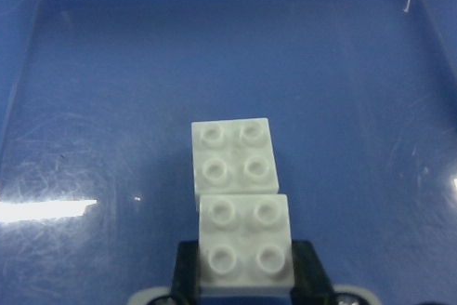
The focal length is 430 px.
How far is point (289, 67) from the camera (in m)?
0.221
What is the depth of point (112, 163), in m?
0.191
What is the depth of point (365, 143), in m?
0.196
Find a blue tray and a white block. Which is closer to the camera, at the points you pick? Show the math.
Blue tray: pixel (104, 31), depth ≈ 23.5 cm
White block: pixel (244, 237), depth ≈ 14.8 cm
Compare the depths: 14.8 < 23.5
Closer to the camera: white block
